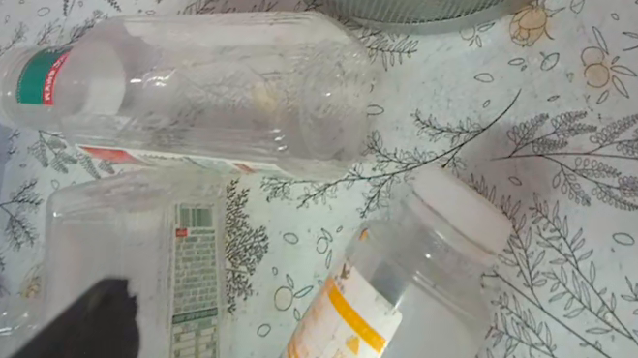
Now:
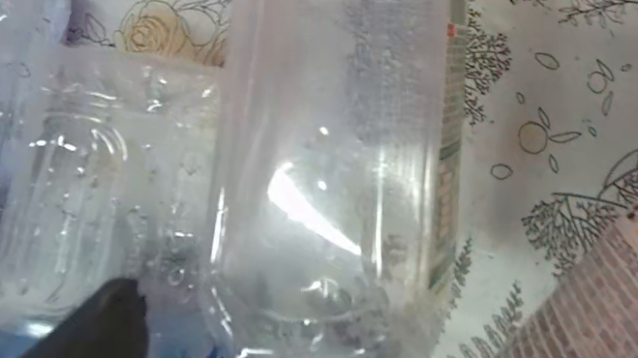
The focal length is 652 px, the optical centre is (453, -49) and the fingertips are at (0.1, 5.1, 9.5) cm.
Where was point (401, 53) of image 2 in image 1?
[148, 261]
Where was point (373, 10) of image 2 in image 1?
[131, 235]
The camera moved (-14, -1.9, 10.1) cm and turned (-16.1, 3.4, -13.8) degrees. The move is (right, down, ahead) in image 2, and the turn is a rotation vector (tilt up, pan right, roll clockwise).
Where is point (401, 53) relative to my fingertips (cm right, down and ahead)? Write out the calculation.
Match in image 1: (148, 261)
Lens distortion: small
With the camera's turn undone = (148, 261) rotated by (16.1, -3.4, 13.8) degrees = (82, -14)
Shift in x = 82 - 401 = -319 px
Pixels from centre = 82 - 453 = -371 px
Depth = (focal length * move right - pixels from centre * move ahead) / shift = (652 * (-14) - (-371) * 10.1) / (-319) = (-9128 - (-3747.1)) / (-319) = -5380.9 / (-319) = 16.9 cm
Right of the camera: about -1.4 cm
Down from the camera: about 2.5 cm
Offset = (right, down, depth) - fingertips = (-1.4, 2.5, 16.9) - (0.1, 5.1, 9.5) = (-1.5, -2.6, 7.4) cm
Is that point where the fingertips would close? no
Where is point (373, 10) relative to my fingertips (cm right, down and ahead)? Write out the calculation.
Match in image 1: (131, 235)
Lens distortion: small
With the camera's turn undone = (131, 235) rotated by (16.1, -3.4, 13.8) degrees = (67, -41)
Shift in x = 67 - 373 = -306 px
Pixels from centre = 67 - 453 = -386 px
Depth = (focal length * move right - pixels from centre * move ahead) / shift = (652 * (-14) - (-386) * 10.1) / (-306) = (-9128 - (-3898.6)) / (-306) = -5229.4 / (-306) = 17.1 cm
Right of the camera = (x - centre x) * depth / focal length = (373 - 453) * 17.1 / 652 = -2.1 cm
Down from the camera = (y - centre y) * depth / focal length = (10 - (-49)) * 17.1 / 652 = 1.5 cm
Offset = (right, down, depth) - fingertips = (-2.1, 1.5, 17.1) - (0.1, 5.1, 9.5) = (-2.2, -3.6, 7.6) cm
Is that point where the fingertips would close? no
